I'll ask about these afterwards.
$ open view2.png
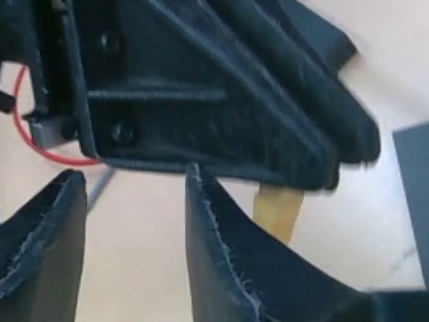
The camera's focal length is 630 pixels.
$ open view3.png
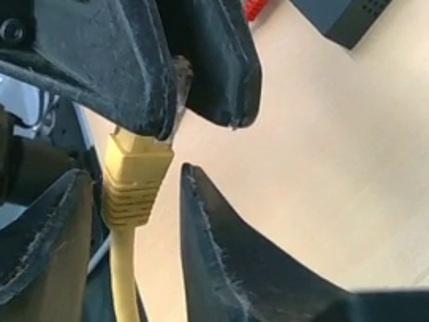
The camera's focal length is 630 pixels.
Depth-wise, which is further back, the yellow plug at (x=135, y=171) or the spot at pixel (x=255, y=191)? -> the spot at pixel (x=255, y=191)
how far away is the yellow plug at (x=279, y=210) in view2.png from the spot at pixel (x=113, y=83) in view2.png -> about 0.064 m
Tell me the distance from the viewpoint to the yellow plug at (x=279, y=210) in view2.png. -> about 0.184 m
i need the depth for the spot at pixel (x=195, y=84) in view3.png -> about 0.128 m
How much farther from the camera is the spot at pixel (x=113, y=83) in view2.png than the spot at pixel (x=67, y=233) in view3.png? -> 0.086 m
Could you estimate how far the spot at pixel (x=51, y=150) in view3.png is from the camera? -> about 0.553 m
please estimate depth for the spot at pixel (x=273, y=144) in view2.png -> about 0.168 m
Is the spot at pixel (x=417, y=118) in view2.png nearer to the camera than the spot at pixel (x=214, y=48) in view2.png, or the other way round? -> the spot at pixel (x=214, y=48) in view2.png
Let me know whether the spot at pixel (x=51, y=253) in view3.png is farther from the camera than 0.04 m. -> yes
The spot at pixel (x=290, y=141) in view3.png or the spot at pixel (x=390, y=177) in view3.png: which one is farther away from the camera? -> the spot at pixel (x=290, y=141) in view3.png
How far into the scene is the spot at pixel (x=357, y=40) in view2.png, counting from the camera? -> about 0.454 m
